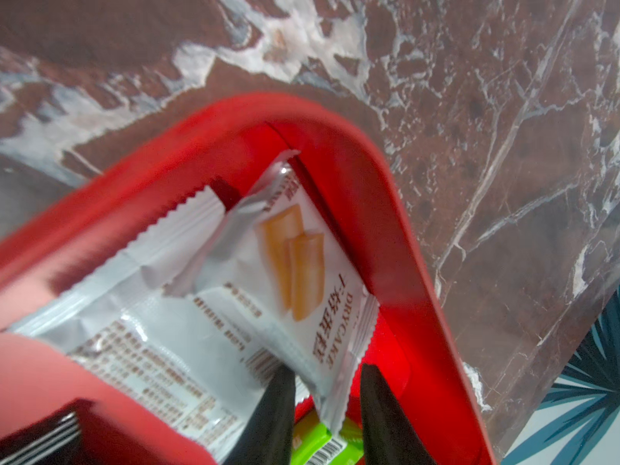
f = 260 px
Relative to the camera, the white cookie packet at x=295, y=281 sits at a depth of 7.9 centimeters.
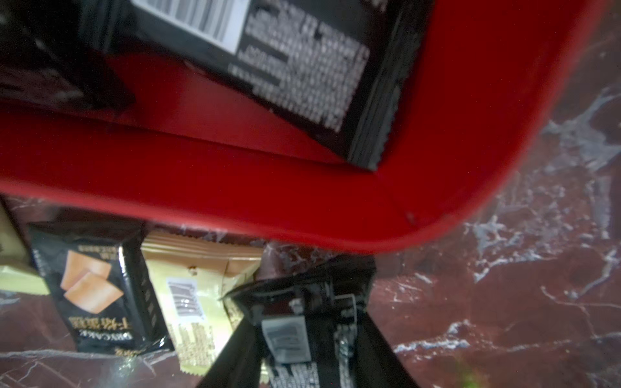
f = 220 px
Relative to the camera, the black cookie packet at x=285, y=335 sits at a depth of 7.6 centimeters.
